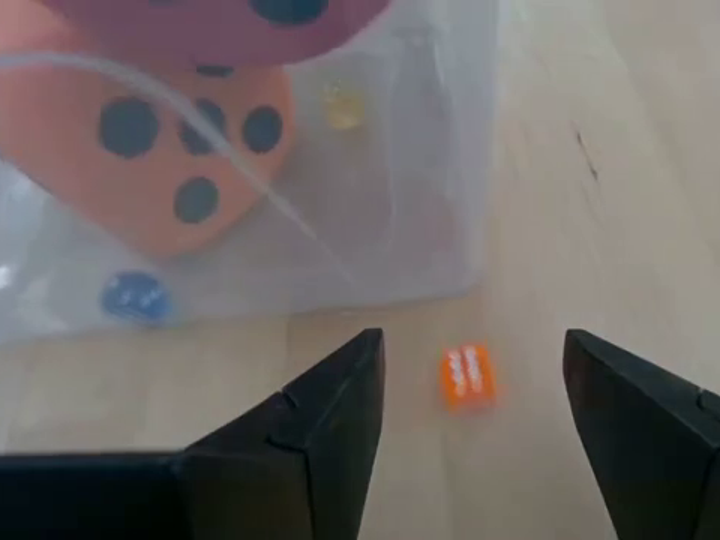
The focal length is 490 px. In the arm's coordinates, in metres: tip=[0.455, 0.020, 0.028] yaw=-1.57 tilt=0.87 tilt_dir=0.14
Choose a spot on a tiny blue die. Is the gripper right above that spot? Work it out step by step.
Tiny blue die: at (134, 297)
Spot straight below the gripper: (492, 395)
Gap right in the image ~ -0.128 m
Gap up in the image ~ 0.039 m
Image right, in the arm's axes = (cos(yaw), sin(yaw)) = (cos(-1.57), sin(-1.57)) = (0.001, -1.000)
Image up, in the arm's axes = (-sin(yaw), cos(yaw)) = (1.000, 0.001)
Move = gap right * image right + gap up * image up = -0.128 * (0.001, -1.000) + 0.039 * (1.000, 0.001) = (0.039, 0.128) m
New position = tip + move = (0.455, 0.020) + (0.039, 0.128) = (0.494, 0.148) m
Length of the move = sqrt(0.039**2 + 0.128**2) = 0.134 m
Lined up (within 0.02 m)? 0.134 >= 0.02, so no
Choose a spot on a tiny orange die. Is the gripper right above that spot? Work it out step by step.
Tiny orange die: at (467, 374)
Spot straight below the gripper: (492, 395)
Gap right in the image ~ -0.007 m
Gap up in the image ~ 0.006 m
Image right, in the arm's axes = (cos(yaw), sin(yaw)) = (cos(-1.57), sin(-1.57)) = (0.001, -1.000)
Image up, in the arm's axes = (-sin(yaw), cos(yaw)) = (1.000, 0.001)
Move = gap right * image right + gap up * image up = -0.007 * (0.001, -1.000) + 0.006 * (1.000, 0.001) = (0.006, 0.007) m
New position = tip + move = (0.455, 0.020) + (0.006, 0.007) = (0.461, 0.027) m
Length of the move = sqrt(0.006**2 + 0.007**2) = 0.009 m
Lined up (within 0.02 m)? 0.009 < 0.02, so yes
